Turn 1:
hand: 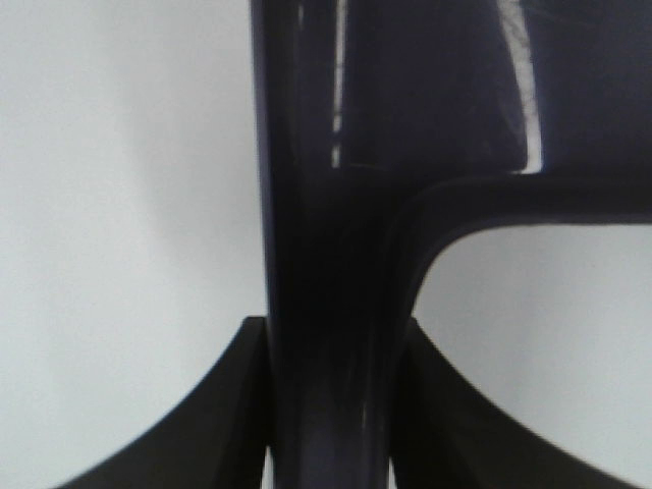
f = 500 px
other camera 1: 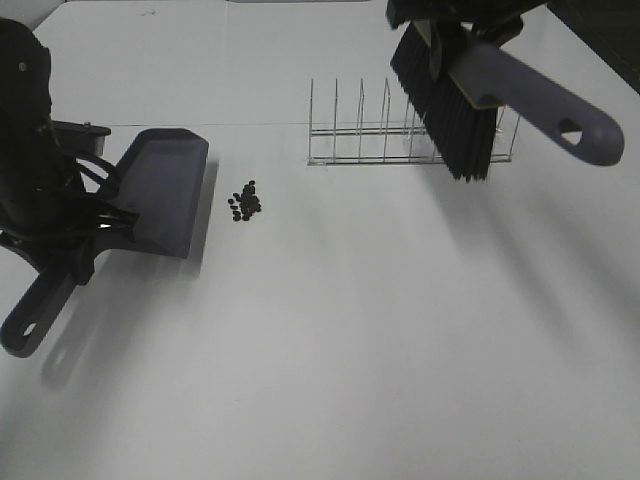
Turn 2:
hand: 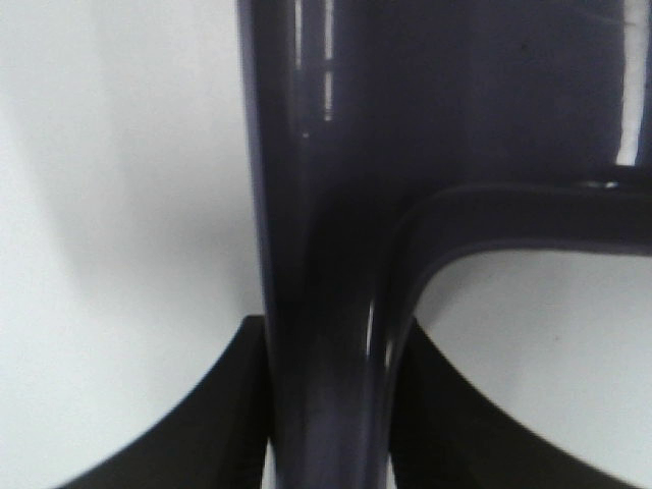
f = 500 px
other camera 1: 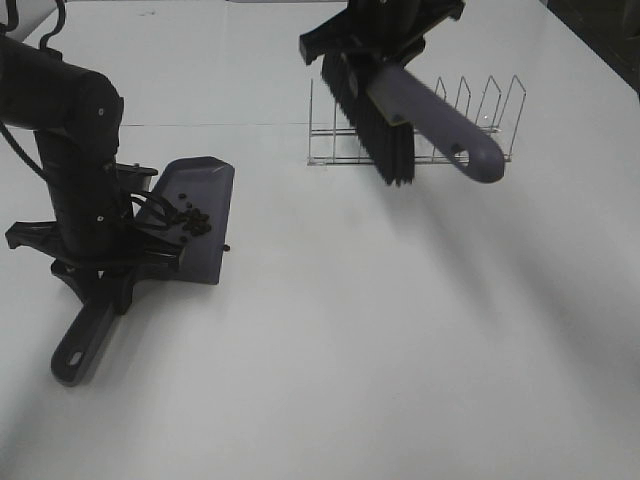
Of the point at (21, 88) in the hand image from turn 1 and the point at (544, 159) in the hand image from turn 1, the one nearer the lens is the point at (544, 159) in the hand image from turn 1.
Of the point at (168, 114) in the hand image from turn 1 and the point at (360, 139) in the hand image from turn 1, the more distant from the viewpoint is the point at (168, 114) in the hand image from turn 1.
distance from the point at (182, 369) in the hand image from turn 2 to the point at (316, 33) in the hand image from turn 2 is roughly 99 millimetres
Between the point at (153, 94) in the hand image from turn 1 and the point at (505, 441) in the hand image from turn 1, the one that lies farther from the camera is the point at (153, 94) in the hand image from turn 1.
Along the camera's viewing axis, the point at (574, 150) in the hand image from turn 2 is 106 millimetres out.
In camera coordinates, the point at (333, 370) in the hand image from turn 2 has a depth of 121 millimetres.
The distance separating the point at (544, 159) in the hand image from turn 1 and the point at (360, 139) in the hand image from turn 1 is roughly 38 millimetres.
